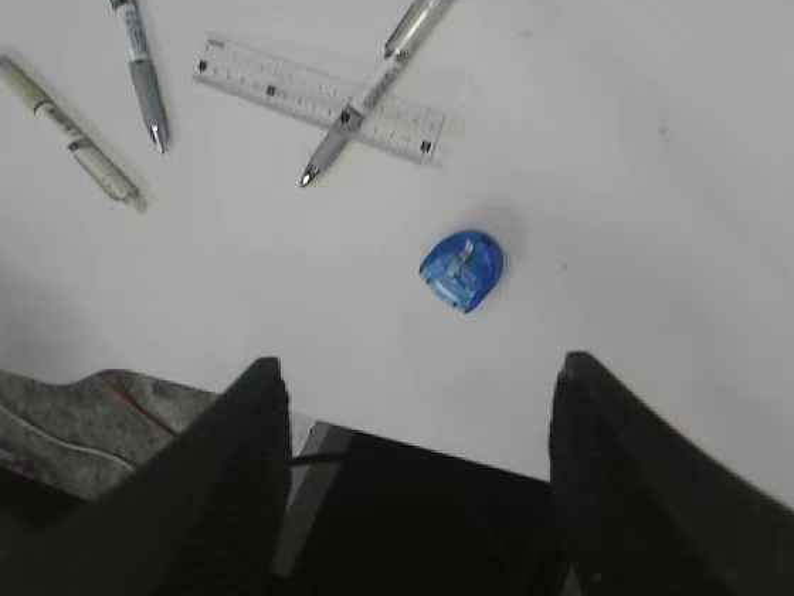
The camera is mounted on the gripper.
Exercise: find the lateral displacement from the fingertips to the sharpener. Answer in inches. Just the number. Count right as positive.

+1.1

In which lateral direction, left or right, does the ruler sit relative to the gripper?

left

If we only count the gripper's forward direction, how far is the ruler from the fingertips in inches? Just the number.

11.1

